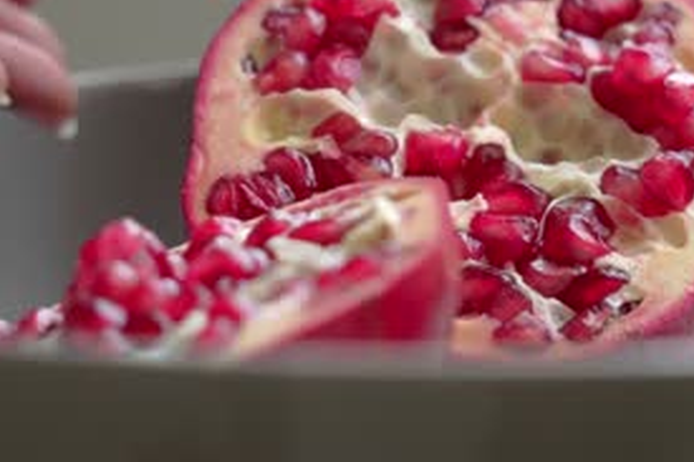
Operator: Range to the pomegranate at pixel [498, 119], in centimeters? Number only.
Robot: 46.6
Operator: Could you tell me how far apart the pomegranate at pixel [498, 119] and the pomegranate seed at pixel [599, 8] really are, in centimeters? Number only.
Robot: 2.6
